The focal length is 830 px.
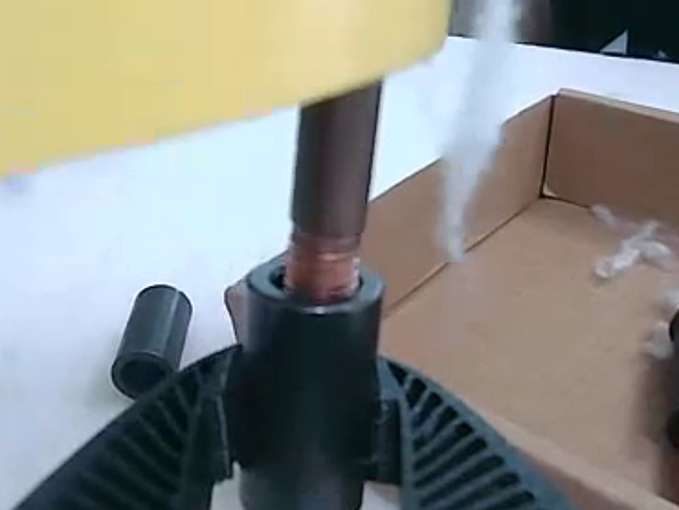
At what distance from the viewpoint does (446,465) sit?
0.335 ft

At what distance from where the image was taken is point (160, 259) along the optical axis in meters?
0.302

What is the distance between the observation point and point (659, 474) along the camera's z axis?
194 mm

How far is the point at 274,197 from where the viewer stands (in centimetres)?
34.2

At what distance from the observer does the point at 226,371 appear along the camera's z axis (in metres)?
0.121

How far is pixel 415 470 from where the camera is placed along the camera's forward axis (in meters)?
0.103

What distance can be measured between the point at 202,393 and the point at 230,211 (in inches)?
8.65

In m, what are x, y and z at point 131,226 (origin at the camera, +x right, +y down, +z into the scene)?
(-0.082, -0.011, 0.325)

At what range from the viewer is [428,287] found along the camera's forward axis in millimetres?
268

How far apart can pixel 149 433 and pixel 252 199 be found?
23.7 centimetres

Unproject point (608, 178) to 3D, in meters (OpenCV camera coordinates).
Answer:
(0.094, -0.027, 0.289)

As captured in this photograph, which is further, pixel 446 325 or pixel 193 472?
pixel 446 325

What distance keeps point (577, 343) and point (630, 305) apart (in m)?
0.025

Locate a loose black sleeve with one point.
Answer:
(151, 342)

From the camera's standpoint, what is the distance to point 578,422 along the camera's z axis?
0.211 meters

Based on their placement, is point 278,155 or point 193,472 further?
point 278,155

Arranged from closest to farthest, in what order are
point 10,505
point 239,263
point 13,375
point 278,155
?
point 10,505 → point 13,375 → point 239,263 → point 278,155

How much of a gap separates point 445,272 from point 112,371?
0.111 m
